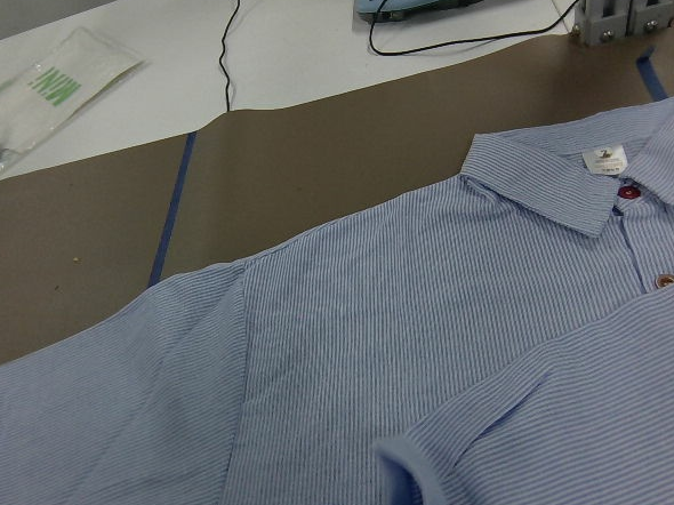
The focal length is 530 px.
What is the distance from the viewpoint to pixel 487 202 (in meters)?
0.366

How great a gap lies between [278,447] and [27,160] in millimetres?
724

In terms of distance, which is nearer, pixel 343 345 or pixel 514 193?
pixel 343 345

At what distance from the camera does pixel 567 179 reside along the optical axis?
14.23 inches

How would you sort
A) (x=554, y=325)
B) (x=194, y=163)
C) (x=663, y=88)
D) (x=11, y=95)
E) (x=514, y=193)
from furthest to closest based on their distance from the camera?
(x=11, y=95) > (x=194, y=163) > (x=663, y=88) > (x=514, y=193) > (x=554, y=325)

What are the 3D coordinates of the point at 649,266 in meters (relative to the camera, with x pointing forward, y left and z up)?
(0.310, -0.182, -0.008)

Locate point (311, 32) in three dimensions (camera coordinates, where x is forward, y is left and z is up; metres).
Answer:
(0.801, 0.039, 0.333)

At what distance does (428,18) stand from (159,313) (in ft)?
1.853

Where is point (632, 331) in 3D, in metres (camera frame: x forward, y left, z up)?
(0.290, -0.161, -0.043)

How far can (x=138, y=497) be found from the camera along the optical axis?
0.313 m

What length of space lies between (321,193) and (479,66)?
0.598ft

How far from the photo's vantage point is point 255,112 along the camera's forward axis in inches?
20.34

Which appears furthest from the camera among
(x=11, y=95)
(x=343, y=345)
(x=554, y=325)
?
(x=11, y=95)

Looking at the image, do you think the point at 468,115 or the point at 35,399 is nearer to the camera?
the point at 35,399

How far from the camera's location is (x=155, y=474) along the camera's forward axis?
31.8 cm

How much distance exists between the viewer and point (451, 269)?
0.347 meters

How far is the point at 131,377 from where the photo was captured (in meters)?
0.367

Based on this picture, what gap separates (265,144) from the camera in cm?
48.7

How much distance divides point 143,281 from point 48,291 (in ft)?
0.312

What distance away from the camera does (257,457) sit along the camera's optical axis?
0.306 m

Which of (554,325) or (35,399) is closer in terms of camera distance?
(554,325)

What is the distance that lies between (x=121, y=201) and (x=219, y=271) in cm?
16.6
